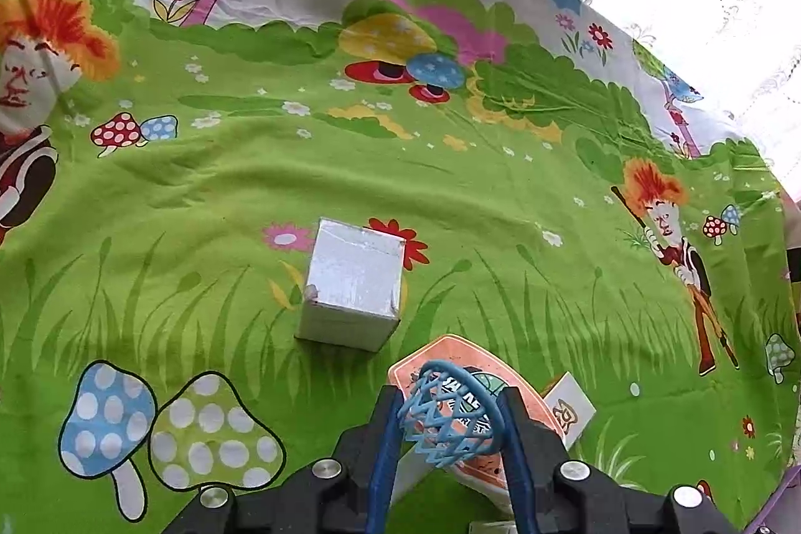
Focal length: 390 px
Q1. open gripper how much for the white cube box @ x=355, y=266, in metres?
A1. Approx. 0.038 metres.

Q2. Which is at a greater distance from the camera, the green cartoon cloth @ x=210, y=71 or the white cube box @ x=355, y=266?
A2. The green cartoon cloth.

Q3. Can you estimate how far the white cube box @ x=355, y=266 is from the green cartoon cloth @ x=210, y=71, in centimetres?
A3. Approx. 20.7 centimetres.

